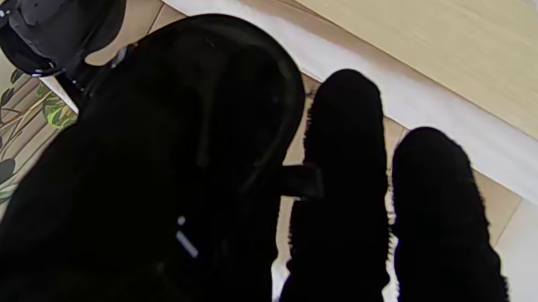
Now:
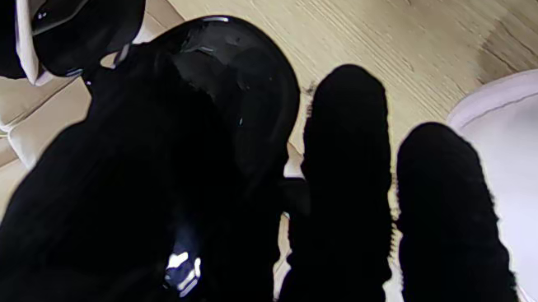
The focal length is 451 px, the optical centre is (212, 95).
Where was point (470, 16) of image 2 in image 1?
out of view
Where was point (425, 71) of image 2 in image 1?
out of view
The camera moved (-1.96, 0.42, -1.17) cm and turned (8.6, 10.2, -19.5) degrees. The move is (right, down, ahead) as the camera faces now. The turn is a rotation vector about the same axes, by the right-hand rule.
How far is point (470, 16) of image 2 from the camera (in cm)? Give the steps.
Same point in image 1: out of view, so can't triangulate
Depth ≈ 26.0 cm
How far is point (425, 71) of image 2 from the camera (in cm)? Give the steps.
Same point in image 1: out of view, so can't triangulate
Depth ≈ 31.4 cm
